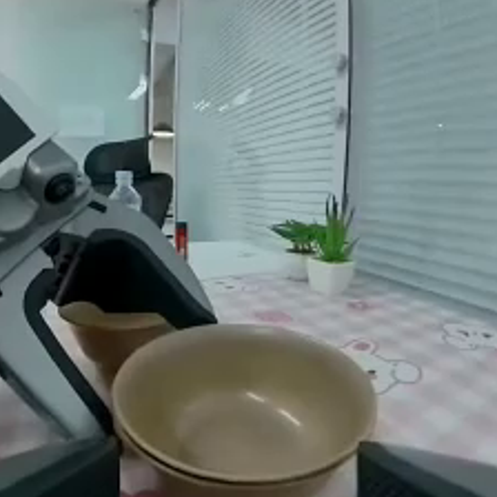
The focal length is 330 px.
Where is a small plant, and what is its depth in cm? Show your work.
Location: (333, 240)
Opposite edges: (335, 198), (335, 262)
Size in pixels = 262 - 198 = 64 px
True size ≈ 8.8 cm
Depth = focal length × true size / size in pixels = 330 × 8.8 / 64 = 45.4 cm
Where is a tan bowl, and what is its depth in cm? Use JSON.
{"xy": [107, 336], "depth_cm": 21.6}
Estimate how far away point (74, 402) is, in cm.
13.6
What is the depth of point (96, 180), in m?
1.24
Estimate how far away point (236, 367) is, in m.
0.19
